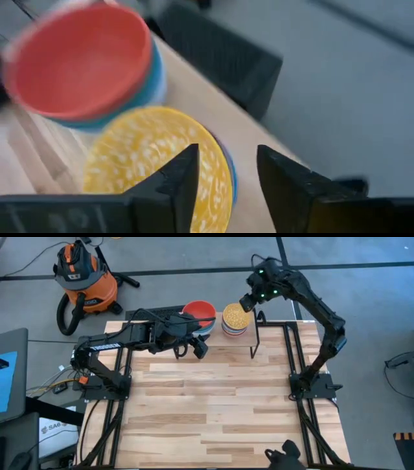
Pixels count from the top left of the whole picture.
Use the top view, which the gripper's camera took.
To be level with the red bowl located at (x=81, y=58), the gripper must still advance 17 centimeters.
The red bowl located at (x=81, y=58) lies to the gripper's left.
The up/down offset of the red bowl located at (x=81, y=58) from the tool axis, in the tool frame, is 3 centimeters up.
